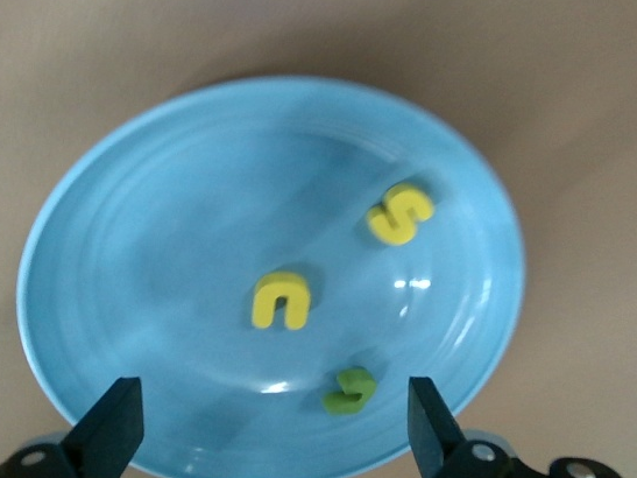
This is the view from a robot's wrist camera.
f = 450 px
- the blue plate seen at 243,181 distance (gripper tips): 0.077 m
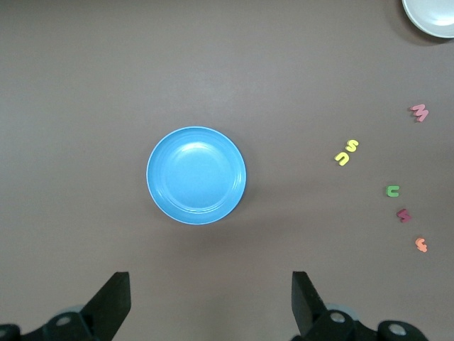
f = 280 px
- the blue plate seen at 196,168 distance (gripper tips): 0.407 m
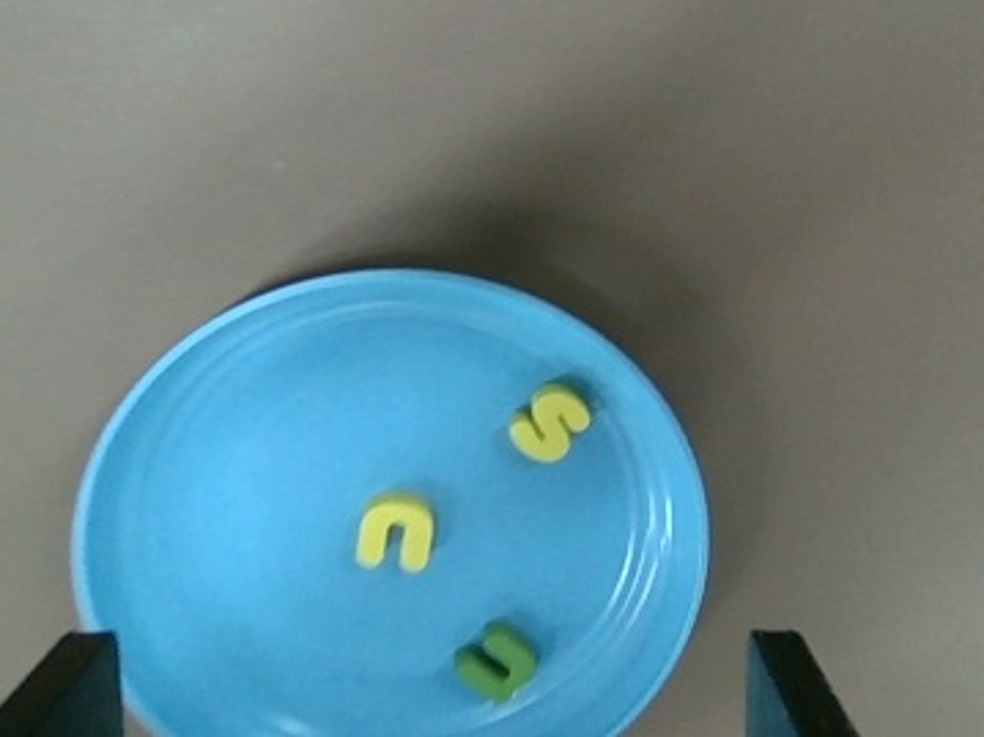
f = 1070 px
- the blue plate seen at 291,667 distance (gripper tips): 0.216 m
